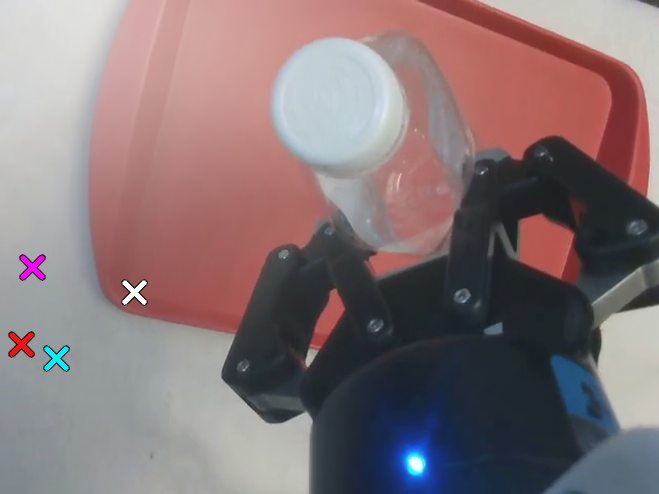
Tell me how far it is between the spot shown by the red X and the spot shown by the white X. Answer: roughly 74 mm
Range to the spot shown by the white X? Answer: roughly 410 mm
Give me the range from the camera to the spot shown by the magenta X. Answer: roughly 391 mm
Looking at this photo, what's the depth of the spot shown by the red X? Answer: roughly 395 mm
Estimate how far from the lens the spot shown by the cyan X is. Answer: roughly 402 mm
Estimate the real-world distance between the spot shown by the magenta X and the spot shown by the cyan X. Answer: roughly 60 mm
